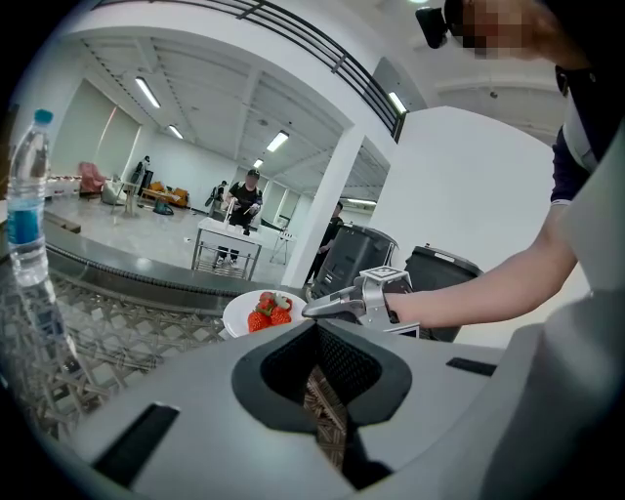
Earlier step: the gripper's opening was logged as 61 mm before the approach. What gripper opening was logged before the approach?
The logged gripper opening was 61 mm.
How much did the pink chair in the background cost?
The photo doesn't show what the chair cost, so I can't tell.
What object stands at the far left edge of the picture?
A clear plastic bottle
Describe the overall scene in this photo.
A wide fisheye view shows a bright, white-walled indoor space with ceiling lights and an upper-level railing. In the foreground is a gripper near a white plate of red fruit, with a person's arm reaching in from the right. Other people and some furniture are visible in the background.
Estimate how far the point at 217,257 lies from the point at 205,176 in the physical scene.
4.75 meters
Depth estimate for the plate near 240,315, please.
0.23 meters
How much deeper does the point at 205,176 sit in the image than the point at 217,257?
2.78 meters
